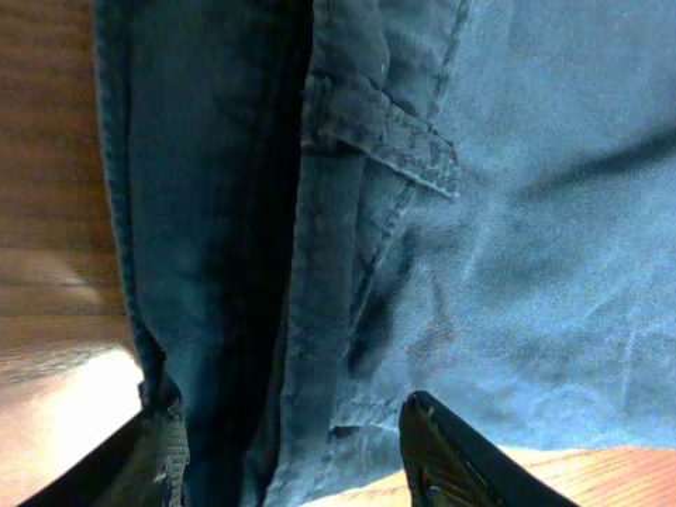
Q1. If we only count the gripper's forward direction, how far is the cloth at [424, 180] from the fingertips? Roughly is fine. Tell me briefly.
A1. Along the tool axis, the cloth at [424, 180] sits beyond the tool tip by 5 cm.

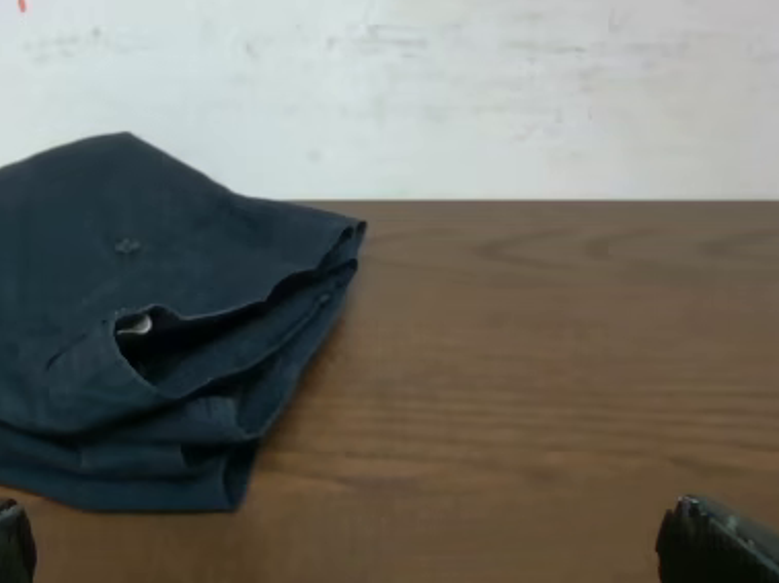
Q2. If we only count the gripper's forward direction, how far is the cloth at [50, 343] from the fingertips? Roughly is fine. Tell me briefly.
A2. Along the tool axis, the cloth at [50, 343] sits beyond the tool tip by 18 cm.

